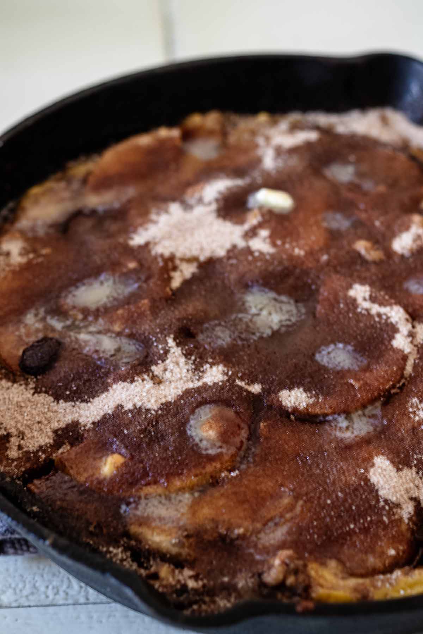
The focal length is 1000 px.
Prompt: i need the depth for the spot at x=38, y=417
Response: about 388 mm

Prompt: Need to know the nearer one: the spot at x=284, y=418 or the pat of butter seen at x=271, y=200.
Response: the spot at x=284, y=418

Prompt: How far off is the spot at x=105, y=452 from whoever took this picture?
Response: about 375 mm

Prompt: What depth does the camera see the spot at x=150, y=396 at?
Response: about 389 mm

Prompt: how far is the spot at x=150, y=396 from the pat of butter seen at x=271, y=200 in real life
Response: about 127 mm

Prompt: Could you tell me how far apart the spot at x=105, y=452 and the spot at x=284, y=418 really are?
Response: about 70 mm

